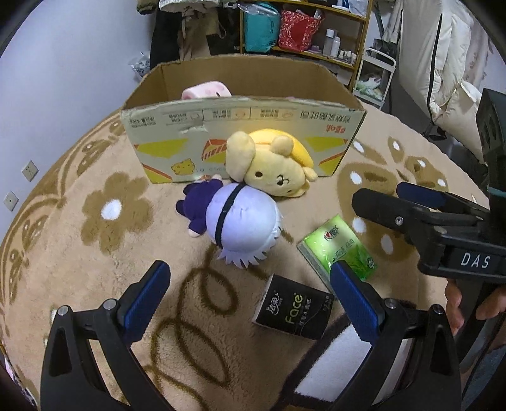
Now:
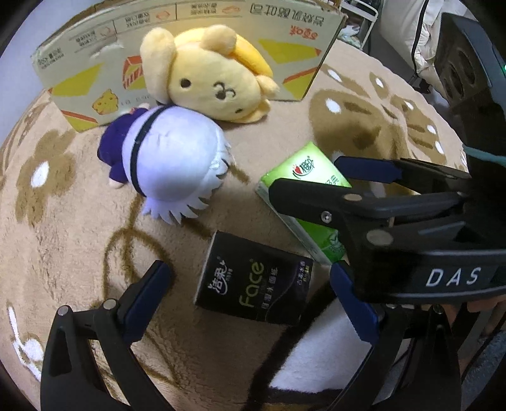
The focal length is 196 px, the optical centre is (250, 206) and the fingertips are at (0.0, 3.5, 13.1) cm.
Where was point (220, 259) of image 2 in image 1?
[275, 291]
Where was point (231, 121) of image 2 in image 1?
[283, 196]
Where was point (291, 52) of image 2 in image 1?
[326, 143]
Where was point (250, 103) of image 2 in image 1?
[297, 186]
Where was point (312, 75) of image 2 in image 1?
[341, 157]
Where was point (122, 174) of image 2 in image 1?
[202, 228]
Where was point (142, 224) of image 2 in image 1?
[215, 265]
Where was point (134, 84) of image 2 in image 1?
[210, 158]
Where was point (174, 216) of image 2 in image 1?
[243, 263]
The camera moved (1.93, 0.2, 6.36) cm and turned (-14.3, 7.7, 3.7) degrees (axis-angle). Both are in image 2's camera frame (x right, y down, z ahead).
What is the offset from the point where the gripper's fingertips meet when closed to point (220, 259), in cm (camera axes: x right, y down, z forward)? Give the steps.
Same point in image 1: (275, 291)
Lens distortion: too large to triangulate
Depth by eye: about 10.4 cm
Right of the camera = (x - centre x) * depth / focal length = (220 - 250) * 10.4 / 196 = -1.6 cm
Down from the camera = (y - centre y) * depth / focal length = (259 - 206) * 10.4 / 196 = 2.8 cm
From the fingertips = (right, down, depth) - fingertips = (-1.6, 2.8, 10.4) - (0.0, 3.5, 13.1) = (-1.6, -0.7, -2.7) cm
Is that point where the fingertips would close? maybe
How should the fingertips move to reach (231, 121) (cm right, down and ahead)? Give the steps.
Same point in image 1: (283, 196)
Lens distortion: small
With the camera's turn undone = (283, 196) rotated by (14.3, -7.7, -3.7) degrees = (255, 144)
Disparity in x = 255 - 231 = 24 px
Pixels from centre = 255 - 250 = 5 px
Depth = (focal length * move right - pixels from centre * move ahead) / disparity = (196 * 1.93 - 5 * 6.36) / 24 = (378.28 - 31.8) / 24 = 346.48 / 24 = 14.4 cm
Right of the camera: about -1.4 cm
Down from the camera: about -6.8 cm
From the fingertips = (right, down, depth) - fingertips = (-1.4, -6.8, 14.4) - (0.0, 3.5, 13.1) = (-1.4, -10.3, 1.3) cm
Is that point where the fingertips would close? no
